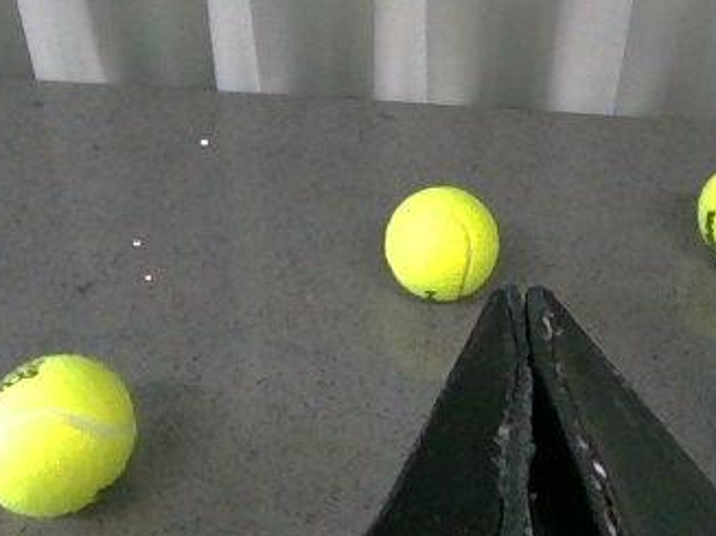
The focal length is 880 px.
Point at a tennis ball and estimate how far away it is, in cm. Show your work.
Pixel: (58, 427)
Opposite edges: (2, 383), (105, 487)
Size in pixels = sqrt((105 - 2)**2 + (487 - 383)**2) = 146 px
True size ~ 6.4 cm
Distance = focal length * true size / size in pixels = 880 * 6.4 / 146 = 38.6 cm
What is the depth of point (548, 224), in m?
0.600
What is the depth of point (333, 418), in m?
0.444
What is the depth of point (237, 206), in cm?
60.1
